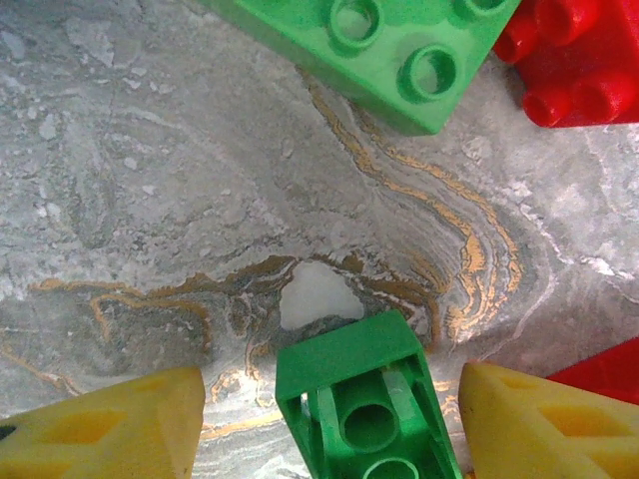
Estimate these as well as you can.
If the photo were rotated 90 degrees clockwise, which would be further right: the bigger green lego at (389,41) or the small green lego at (364,408)? -> The bigger green lego.
If a scanner read this picture from top to bottom, which of the small green lego at (364,408) or the bigger green lego at (389,41) would get scanned first? -> The bigger green lego.
